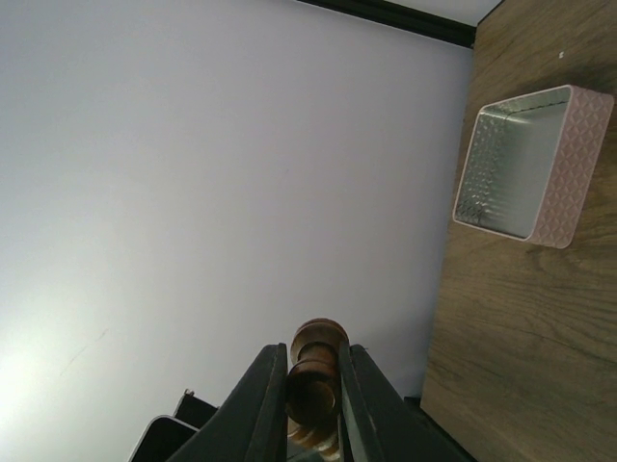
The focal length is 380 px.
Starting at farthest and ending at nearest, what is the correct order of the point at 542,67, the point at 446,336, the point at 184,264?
the point at 184,264, the point at 446,336, the point at 542,67

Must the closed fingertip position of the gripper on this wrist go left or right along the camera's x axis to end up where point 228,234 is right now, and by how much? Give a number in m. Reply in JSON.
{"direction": "left", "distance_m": 0.142}

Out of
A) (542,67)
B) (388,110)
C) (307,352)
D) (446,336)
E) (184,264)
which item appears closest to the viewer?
(307,352)

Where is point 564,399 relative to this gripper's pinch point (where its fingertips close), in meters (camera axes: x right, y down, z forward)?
(0.266, 0.141, 0.291)

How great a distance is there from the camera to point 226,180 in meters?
0.681

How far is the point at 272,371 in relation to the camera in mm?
76

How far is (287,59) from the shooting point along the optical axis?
70.6 centimetres

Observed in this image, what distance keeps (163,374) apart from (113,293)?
0.552ft

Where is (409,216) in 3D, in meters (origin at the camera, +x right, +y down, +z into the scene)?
(0.201, -0.029, 0.736)

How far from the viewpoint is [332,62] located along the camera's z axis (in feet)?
2.361

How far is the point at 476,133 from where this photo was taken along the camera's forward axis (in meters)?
0.553

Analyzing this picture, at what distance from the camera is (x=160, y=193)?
661 millimetres

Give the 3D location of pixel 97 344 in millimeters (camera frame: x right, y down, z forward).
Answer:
(-359, 195, 641)

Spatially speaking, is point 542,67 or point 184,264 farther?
point 184,264

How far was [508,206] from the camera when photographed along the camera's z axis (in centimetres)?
52.4

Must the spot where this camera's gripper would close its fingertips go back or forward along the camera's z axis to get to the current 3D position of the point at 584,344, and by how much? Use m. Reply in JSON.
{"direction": "forward", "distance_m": 0.279}

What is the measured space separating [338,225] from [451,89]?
0.366 metres

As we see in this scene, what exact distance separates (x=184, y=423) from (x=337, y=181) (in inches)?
23.20

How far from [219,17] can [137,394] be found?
69.3 cm

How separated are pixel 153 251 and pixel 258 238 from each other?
7.28 inches

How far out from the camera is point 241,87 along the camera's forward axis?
2.264ft

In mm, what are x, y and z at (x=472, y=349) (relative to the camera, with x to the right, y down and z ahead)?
(242, 174, 544)

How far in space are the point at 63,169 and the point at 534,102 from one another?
726 millimetres

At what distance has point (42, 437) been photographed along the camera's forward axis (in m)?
0.628

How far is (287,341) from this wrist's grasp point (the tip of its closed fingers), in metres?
0.622

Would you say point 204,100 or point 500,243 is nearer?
point 500,243

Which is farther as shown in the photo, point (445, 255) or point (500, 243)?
point (445, 255)
